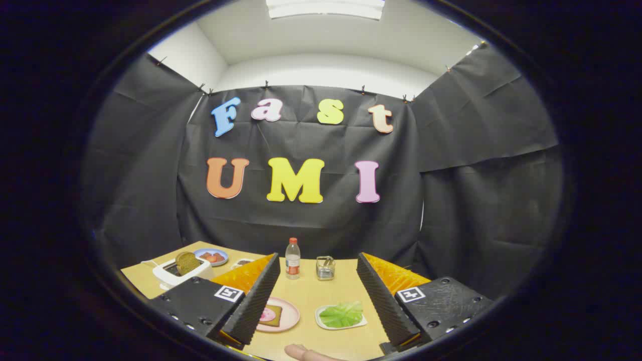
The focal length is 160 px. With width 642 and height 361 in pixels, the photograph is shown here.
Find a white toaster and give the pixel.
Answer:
(173,273)

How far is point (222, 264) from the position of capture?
57.6 centimetres

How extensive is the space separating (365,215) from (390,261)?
0.46m

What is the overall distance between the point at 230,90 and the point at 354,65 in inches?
48.32

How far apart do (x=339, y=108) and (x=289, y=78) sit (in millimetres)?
583

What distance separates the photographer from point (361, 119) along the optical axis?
3.571 feet

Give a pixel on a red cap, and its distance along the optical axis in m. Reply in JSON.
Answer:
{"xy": [293, 240], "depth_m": 0.603}

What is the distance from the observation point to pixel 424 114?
0.96 metres

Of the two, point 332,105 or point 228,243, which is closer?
point 228,243

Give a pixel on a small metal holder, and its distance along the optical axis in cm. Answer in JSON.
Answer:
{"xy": [325, 267], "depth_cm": 60.9}

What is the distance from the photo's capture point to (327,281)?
1.950ft

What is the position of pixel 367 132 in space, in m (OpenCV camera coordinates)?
(0.296, -0.420, 1.072)

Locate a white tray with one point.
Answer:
(321,320)

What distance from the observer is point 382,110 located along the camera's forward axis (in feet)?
3.62

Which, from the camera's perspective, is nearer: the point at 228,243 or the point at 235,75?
the point at 228,243

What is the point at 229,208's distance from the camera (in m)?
0.93

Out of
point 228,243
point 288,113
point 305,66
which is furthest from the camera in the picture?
point 305,66

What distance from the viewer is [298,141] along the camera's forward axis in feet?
3.39

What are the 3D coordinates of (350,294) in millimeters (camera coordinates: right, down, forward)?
(96, 493, 480)

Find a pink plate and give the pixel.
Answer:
(292, 315)

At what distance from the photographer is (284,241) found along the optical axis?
95.4 centimetres

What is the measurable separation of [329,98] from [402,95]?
72.6 centimetres

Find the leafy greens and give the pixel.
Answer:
[342, 314]
